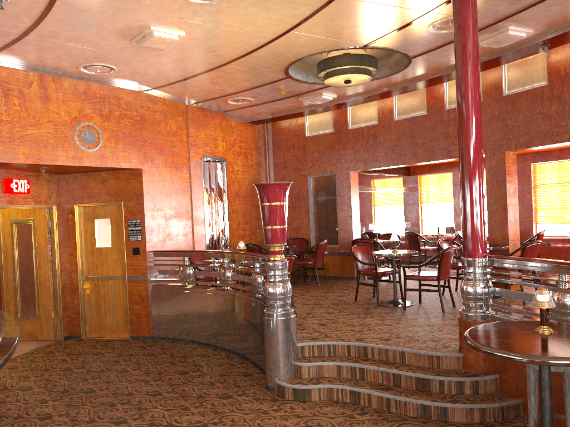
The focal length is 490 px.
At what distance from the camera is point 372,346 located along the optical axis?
15.7 feet

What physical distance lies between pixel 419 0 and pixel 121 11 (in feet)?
8.87

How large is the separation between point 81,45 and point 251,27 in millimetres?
1844

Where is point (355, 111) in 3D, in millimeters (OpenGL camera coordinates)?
(1316, 2037, -9226)

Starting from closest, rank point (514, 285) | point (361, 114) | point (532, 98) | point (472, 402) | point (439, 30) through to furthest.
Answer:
1. point (472, 402)
2. point (439, 30)
3. point (532, 98)
4. point (514, 285)
5. point (361, 114)

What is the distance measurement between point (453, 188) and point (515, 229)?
12.3ft

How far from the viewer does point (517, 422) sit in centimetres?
386

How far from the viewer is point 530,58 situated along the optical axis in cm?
670

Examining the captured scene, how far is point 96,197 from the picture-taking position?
23.6 ft

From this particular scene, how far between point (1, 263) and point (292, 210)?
5.28 meters

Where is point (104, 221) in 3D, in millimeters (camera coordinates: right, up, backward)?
(-2660, -18, -7292)

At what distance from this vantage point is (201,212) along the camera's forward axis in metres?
8.17

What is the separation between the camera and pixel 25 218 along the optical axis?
23.9 feet

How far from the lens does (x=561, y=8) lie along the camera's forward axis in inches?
191

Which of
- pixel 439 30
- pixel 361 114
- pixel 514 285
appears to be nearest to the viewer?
pixel 439 30

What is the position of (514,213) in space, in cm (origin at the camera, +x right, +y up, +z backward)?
(332, 10, -714)

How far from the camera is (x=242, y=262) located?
19.9 feet

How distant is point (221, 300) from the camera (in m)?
6.28

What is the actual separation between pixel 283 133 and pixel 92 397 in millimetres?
6701

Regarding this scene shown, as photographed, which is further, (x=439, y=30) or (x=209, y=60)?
(x=209, y=60)

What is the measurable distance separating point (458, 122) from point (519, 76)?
10.6ft

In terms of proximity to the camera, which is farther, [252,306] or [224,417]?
[252,306]

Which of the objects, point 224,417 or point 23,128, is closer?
point 224,417
